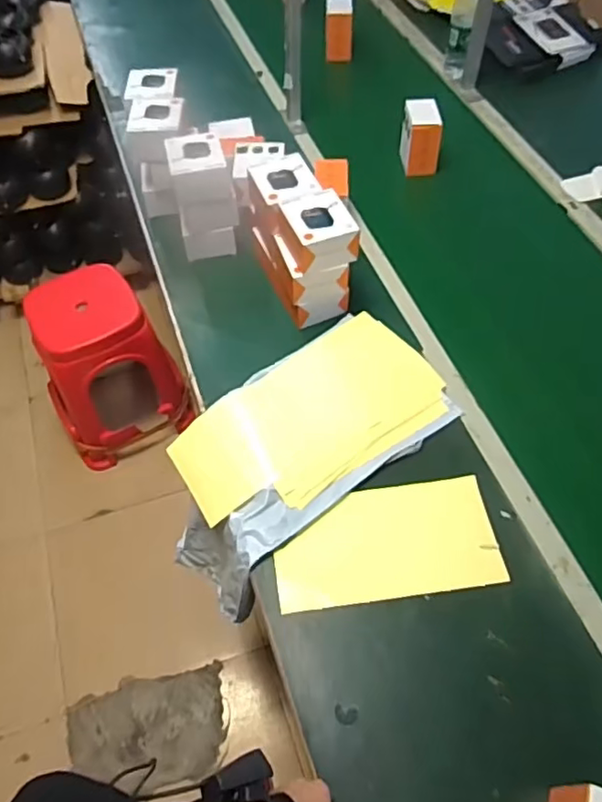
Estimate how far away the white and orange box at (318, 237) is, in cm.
95.5
